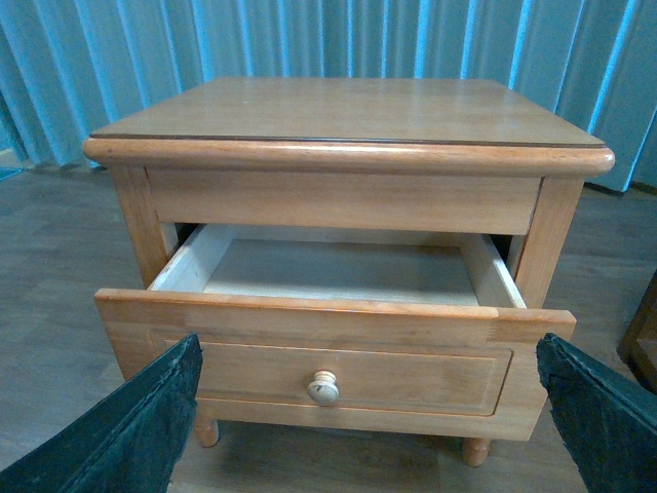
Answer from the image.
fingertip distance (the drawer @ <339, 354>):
23.8cm
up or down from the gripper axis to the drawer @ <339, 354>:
down
